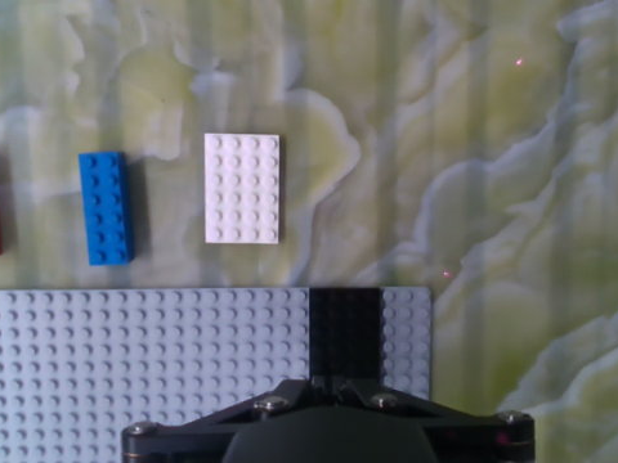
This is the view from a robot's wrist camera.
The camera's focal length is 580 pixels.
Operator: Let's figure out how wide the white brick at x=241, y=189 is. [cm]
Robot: roughly 3.2 cm
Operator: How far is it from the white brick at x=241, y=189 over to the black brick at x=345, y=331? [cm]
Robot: roughly 7.9 cm
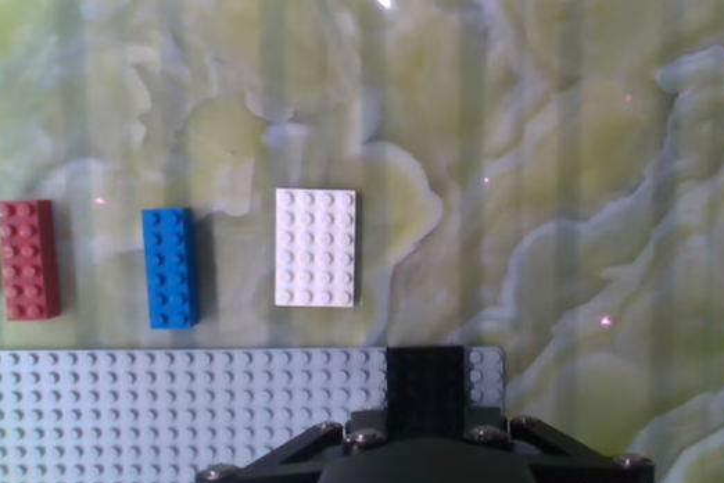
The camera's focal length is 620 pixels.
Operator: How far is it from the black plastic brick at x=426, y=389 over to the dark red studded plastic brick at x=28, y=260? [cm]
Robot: roughly 16.5 cm
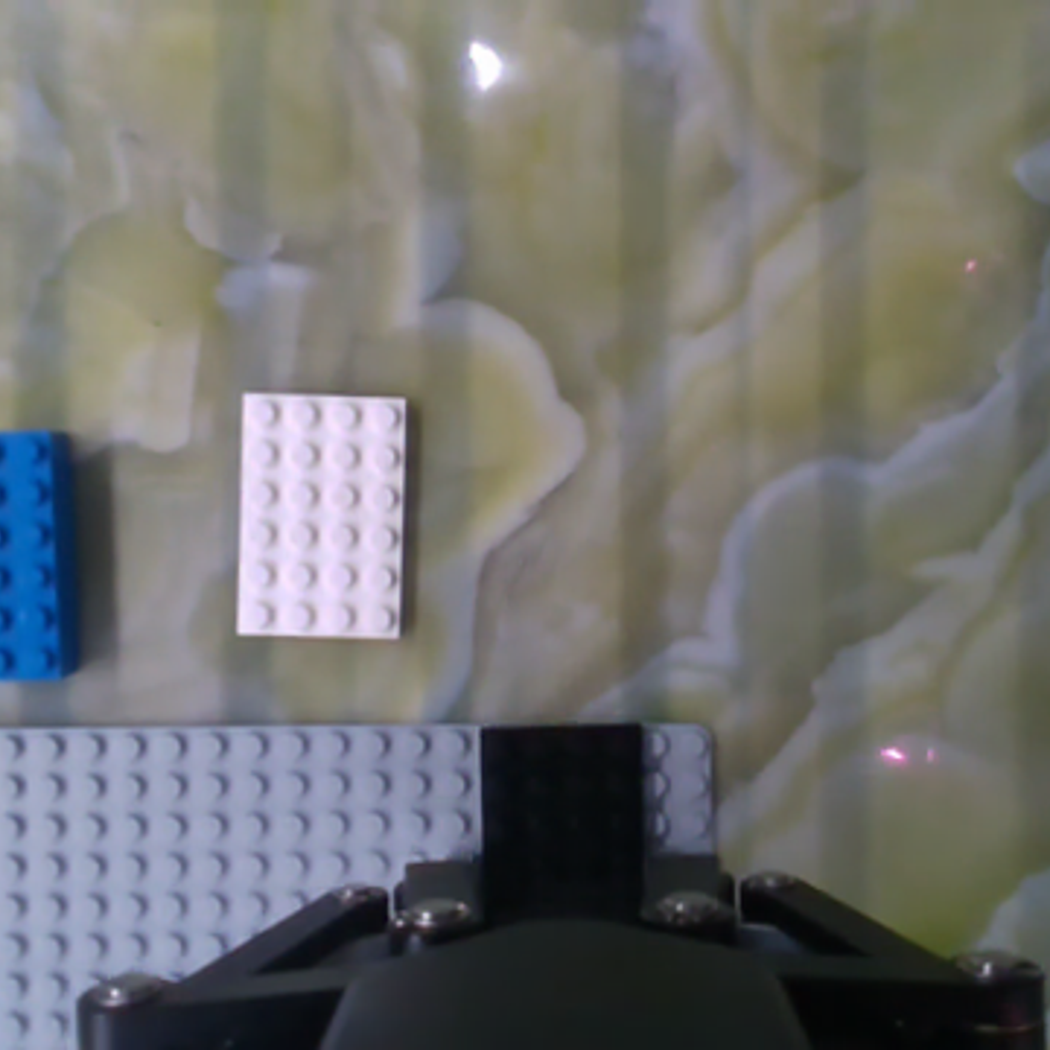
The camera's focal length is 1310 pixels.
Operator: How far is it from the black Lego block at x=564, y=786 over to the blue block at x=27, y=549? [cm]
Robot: roughly 11.2 cm
